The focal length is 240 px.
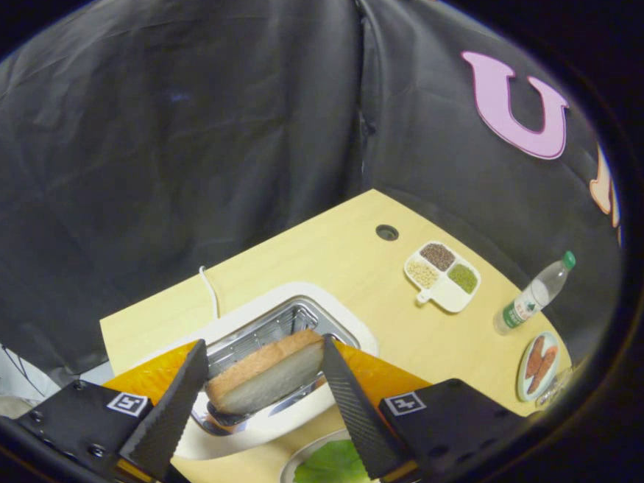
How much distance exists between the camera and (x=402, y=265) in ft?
1.543

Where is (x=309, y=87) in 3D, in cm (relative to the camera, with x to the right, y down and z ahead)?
(-0.7, -48.3, 53.6)

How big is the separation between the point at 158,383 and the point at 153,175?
57.1cm

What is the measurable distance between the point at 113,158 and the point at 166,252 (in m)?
0.354

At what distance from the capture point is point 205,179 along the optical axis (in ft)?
1.818

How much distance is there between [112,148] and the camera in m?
0.347

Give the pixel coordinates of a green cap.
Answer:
(568, 260)

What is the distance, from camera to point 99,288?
1.648 ft

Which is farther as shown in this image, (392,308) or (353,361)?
(392,308)

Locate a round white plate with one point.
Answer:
(289, 470)

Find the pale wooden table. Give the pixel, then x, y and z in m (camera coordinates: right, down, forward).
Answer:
(357, 261), at (0.071, 0.045, 0.471)

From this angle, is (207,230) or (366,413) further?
(207,230)

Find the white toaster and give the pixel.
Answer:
(279, 324)

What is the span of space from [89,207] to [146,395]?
2.013 ft

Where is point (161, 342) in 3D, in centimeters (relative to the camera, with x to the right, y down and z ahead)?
(-25.0, 18.8, 29.1)

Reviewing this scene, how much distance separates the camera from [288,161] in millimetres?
677

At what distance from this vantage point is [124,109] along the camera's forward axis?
309mm

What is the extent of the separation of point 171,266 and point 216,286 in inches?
13.79

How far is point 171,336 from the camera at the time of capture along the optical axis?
306 mm

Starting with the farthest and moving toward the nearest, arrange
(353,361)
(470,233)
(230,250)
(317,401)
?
(230,250), (470,233), (317,401), (353,361)

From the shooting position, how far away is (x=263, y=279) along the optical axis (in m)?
0.422
